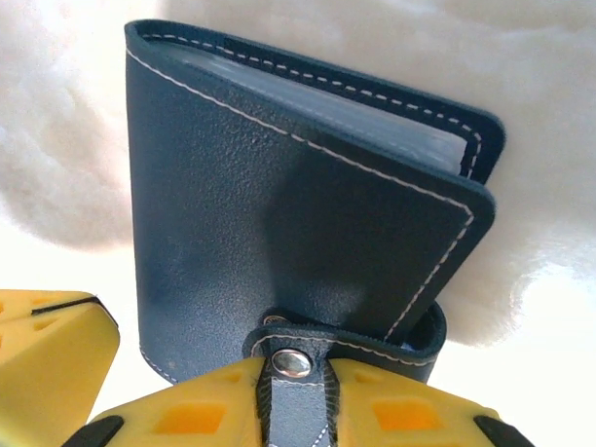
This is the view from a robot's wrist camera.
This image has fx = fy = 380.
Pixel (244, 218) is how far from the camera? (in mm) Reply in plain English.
In camera coordinates, pixel (244, 218) has a depth of 80 millimeters.
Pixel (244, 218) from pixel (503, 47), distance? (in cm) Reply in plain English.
Pixel (503, 47) lies at a distance from pixel (244, 218) of about 5.6 centimeters.
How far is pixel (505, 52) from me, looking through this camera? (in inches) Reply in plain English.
From the viewpoint of this photo, pixel (505, 52) is 2.5 inches away.
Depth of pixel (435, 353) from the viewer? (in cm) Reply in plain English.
Pixel (435, 353) sits 7.9 centimeters from the camera.
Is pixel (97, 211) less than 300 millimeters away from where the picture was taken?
yes
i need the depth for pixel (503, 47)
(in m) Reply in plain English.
Pixel (503, 47) lies at roughly 0.063 meters from the camera.
